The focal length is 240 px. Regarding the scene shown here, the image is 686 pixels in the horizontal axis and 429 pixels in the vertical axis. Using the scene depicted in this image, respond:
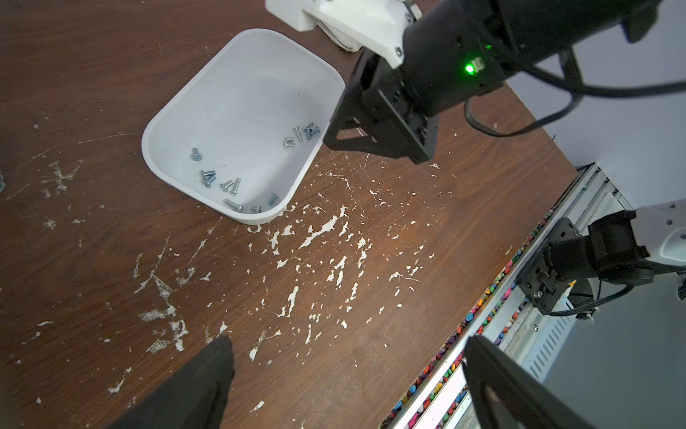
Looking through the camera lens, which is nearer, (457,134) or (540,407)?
(540,407)

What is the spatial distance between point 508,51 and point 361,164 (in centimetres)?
27.0

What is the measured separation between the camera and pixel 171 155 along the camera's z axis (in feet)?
0.973

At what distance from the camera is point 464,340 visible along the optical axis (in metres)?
0.347

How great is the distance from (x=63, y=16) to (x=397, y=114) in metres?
0.482

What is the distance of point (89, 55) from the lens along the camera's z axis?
317mm

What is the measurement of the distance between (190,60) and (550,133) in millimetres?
773

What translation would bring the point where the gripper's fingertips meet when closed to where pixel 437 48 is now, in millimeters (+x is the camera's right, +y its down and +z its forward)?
(51, -136, 39)

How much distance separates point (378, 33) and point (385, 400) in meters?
0.349

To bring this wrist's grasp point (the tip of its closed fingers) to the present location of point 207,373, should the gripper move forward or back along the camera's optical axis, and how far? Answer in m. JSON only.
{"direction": "back", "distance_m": 0.017}

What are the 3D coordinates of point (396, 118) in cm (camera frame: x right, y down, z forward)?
(3.3, -5.7, 15.8)

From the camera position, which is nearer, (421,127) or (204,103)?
(421,127)

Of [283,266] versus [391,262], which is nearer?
[283,266]

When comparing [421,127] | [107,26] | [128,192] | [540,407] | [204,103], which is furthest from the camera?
[107,26]

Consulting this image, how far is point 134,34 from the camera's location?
343mm

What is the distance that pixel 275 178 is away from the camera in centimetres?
33.5

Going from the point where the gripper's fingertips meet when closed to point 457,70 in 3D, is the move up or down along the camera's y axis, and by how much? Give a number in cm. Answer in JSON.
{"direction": "up", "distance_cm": 12.6}

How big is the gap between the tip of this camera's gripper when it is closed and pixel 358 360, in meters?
0.238

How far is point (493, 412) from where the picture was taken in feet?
0.262

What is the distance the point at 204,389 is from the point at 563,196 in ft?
2.248

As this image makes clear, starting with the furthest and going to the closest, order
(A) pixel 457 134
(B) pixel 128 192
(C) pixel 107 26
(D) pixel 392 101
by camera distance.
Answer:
1. (A) pixel 457 134
2. (C) pixel 107 26
3. (B) pixel 128 192
4. (D) pixel 392 101

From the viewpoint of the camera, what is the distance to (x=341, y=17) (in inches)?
5.37

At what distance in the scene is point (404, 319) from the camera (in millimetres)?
331

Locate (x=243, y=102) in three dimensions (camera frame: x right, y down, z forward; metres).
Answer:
(-0.152, -0.152, 0.357)

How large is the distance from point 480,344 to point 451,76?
0.435ft

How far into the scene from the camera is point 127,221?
0.274 metres

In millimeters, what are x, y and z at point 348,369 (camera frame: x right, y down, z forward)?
(3, 179, 292)
